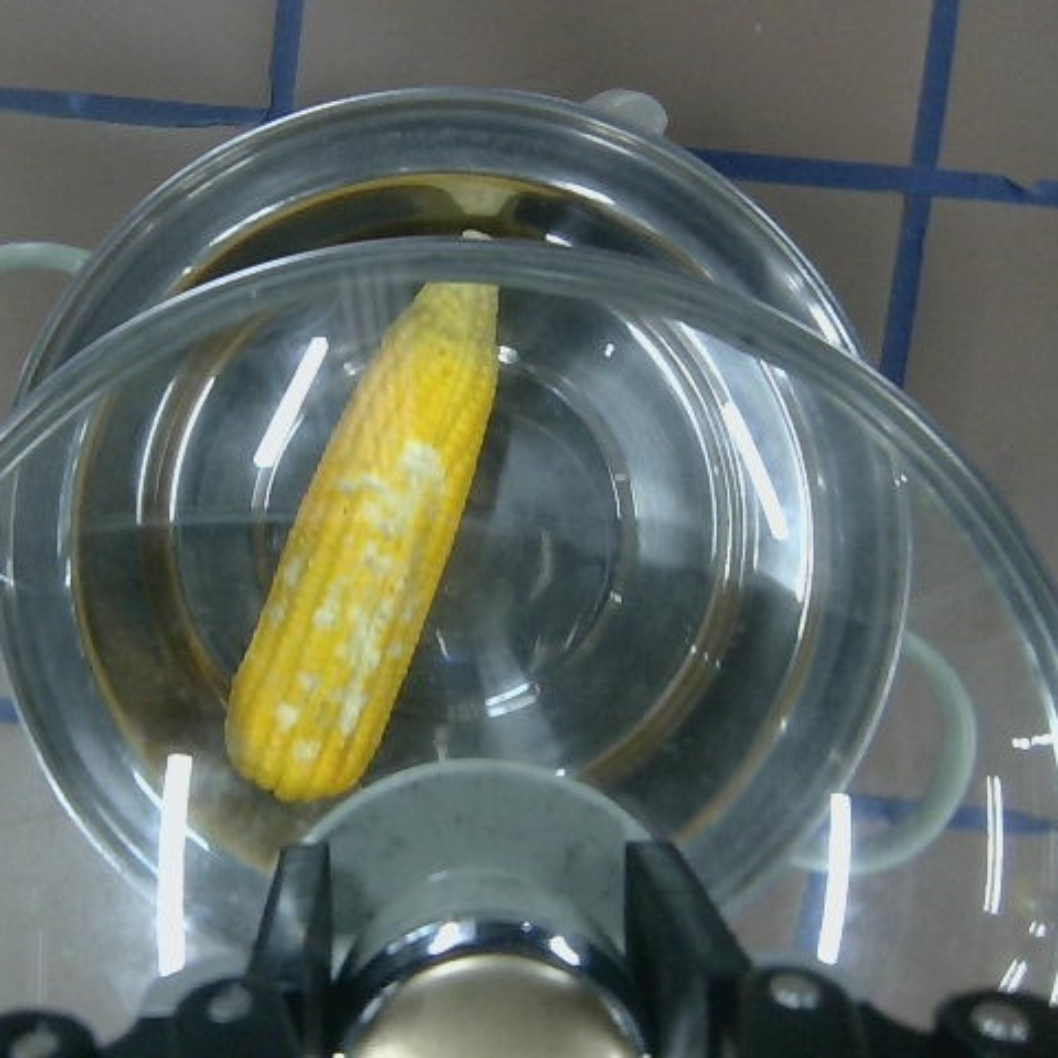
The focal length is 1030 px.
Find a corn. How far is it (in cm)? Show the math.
Position in the image: (364, 556)
Endpoints: (301, 510), (443, 564)
Apparent size = √((443 − 301)² + (564 − 510)²) = 152 px
Actual size ≈ 4.7 cm
Distance = focal length × actual size ÷ apparent size = 1030 × 4.7 ÷ 152 = 31.8 cm
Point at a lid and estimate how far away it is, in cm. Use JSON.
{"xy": [741, 611], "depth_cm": 28.4}
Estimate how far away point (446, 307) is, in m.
0.309
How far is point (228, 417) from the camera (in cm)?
29.3
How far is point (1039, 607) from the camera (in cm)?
19.1
